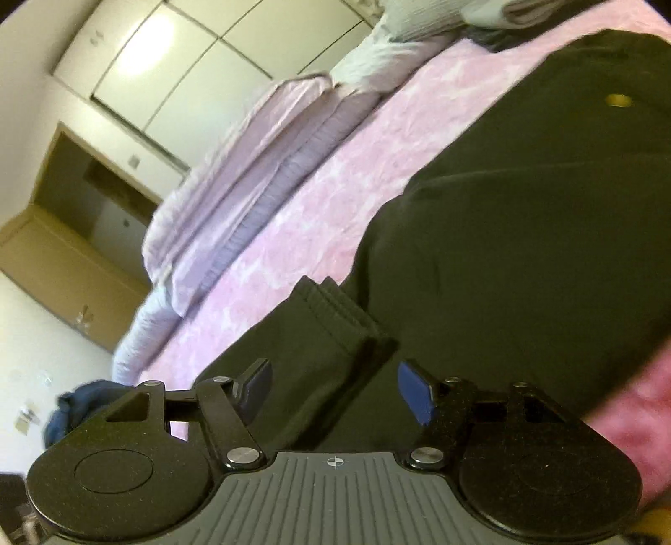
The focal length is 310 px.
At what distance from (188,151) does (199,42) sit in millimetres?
767

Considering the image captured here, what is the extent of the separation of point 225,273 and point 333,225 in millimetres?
464

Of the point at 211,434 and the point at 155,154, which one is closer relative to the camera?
the point at 211,434

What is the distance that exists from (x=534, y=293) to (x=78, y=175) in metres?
2.91

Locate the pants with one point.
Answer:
[524, 231]

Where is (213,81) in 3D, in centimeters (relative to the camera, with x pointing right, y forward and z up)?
(-74.5, 155.5, 130.8)

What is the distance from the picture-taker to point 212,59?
58.05 inches

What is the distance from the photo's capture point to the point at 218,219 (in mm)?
759

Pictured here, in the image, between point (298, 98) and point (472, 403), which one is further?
point (298, 98)

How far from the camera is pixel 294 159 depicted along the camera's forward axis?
686 millimetres

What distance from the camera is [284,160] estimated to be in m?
0.69

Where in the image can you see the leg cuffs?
(335, 305)

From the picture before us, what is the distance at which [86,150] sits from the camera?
4.898 ft

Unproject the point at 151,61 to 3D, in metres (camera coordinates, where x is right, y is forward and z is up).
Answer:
(-1.162, 1.361, 1.468)

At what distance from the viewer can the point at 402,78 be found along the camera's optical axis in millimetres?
643

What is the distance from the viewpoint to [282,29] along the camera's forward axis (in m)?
1.47

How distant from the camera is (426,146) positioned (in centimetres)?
38.9

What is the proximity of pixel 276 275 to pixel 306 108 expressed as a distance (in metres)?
0.39

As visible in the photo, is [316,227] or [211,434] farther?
[316,227]
